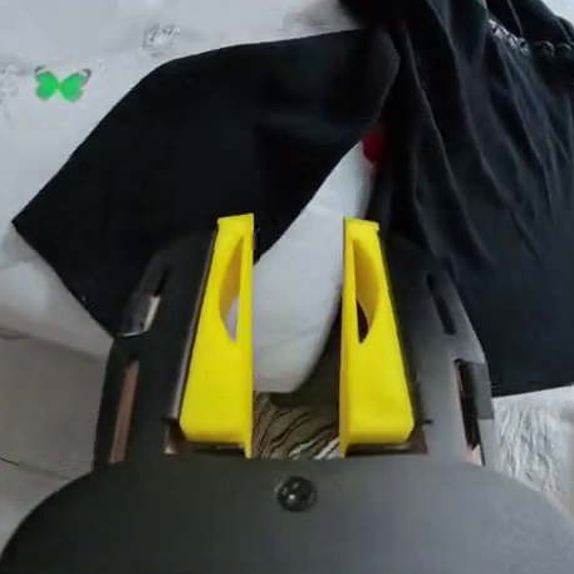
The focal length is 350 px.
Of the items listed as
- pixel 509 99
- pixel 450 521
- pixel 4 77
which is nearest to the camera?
pixel 450 521

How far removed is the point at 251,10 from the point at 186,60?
0.268ft

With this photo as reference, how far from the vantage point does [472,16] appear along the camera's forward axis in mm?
276

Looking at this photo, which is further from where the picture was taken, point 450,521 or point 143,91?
point 143,91

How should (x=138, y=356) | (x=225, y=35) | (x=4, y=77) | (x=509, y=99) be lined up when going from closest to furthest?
(x=138, y=356), (x=4, y=77), (x=225, y=35), (x=509, y=99)

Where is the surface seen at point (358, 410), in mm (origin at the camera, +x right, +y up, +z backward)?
(14, -26, -71)

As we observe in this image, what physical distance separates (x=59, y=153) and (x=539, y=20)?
2.096ft

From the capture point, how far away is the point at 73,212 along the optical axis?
176 mm

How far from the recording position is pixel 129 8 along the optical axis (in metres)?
0.182

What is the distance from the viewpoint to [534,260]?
344 mm

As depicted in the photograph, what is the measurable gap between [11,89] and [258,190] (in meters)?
0.173

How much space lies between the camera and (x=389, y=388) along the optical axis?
74 mm

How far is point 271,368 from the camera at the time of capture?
0.774 feet

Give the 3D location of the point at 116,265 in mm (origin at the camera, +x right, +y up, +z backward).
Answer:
(-96, 9, -187)

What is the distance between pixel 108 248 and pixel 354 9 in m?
0.289

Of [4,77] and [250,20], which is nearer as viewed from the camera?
[4,77]

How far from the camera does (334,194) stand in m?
0.245

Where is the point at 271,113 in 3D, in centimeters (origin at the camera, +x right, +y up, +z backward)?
(-1.1, 11.4, -21.5)

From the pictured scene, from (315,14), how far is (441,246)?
0.230 metres

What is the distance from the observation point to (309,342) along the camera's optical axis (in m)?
0.239

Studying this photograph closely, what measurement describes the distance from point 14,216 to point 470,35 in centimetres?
44.3

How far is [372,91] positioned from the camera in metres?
0.227

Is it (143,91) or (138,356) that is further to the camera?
(143,91)
